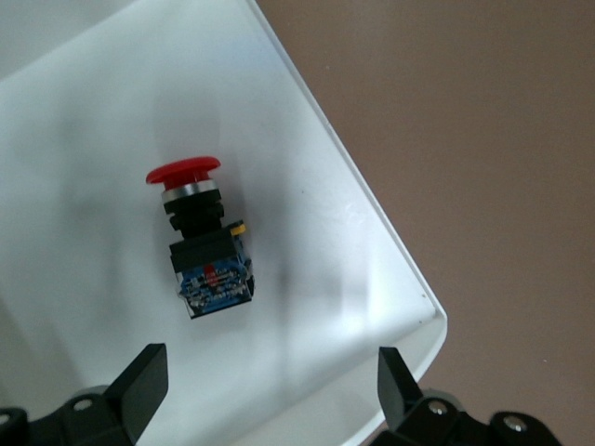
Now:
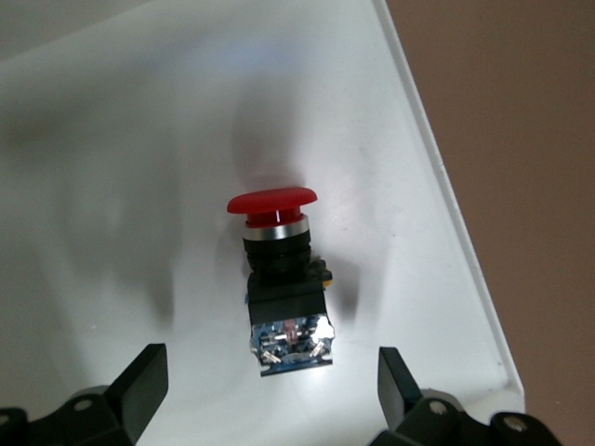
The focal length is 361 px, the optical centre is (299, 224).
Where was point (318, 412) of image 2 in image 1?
[264, 363]
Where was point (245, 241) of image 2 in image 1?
[165, 204]
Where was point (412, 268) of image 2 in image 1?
[325, 219]
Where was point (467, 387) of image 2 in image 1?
[398, 322]
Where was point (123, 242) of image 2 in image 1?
[75, 231]
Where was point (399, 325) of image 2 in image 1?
[323, 272]
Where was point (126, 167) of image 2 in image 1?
[72, 168]
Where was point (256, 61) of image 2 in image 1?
[165, 69]
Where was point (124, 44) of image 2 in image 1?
[60, 72]
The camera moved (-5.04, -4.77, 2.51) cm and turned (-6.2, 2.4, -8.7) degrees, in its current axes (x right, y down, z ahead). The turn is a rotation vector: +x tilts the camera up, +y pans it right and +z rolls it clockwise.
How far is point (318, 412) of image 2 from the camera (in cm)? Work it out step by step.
In image 1: (264, 363)
Lens distortion: small
With the camera's turn undone = (264, 363) rotated by (6.2, -2.4, 8.7) degrees = (233, 313)
Parallax in y = 313 - 412 = -99 px
Pixels from centre = 313 - 224 = 89 px
Depth = (focal length * move down - pixels from centre * move ahead) / parallax = (361 * (-4.77) - 89 * 2.51) / (-99) = (-1721.97 - 223.39) / (-99) = -1945.36 / (-99) = 19.7 cm
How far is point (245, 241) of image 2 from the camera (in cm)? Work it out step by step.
In image 1: (165, 204)
Lens distortion: small
With the camera's turn undone = (165, 204) rotated by (6.2, -2.4, 8.7) degrees = (153, 142)
Parallax in y = 142 - 241 = -99 px
Pixels from centre = 142 - 224 = -82 px
Depth = (focal length * move down - pixels from centre * move ahead) / parallax = (361 * (-4.77) - (-82) * 2.51) / (-99) = (-1721.97 - (-205.82)) / (-99) = -1516.15 / (-99) = 15.3 cm
